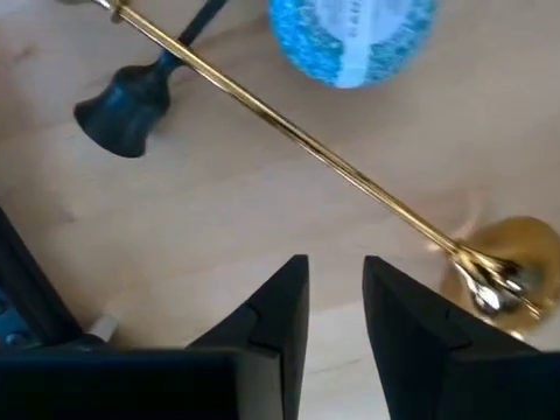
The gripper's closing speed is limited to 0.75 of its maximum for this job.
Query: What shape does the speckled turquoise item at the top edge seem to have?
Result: Rounded, like a circle
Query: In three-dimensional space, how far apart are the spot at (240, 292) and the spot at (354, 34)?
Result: 145 mm
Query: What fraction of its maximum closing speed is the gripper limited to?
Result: 0.75 of its maximum
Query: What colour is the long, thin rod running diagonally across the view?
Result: The long, thin rod is a shiny gold colour.
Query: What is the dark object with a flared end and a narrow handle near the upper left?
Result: It looks like a small black bell-shaped candle snuffer.
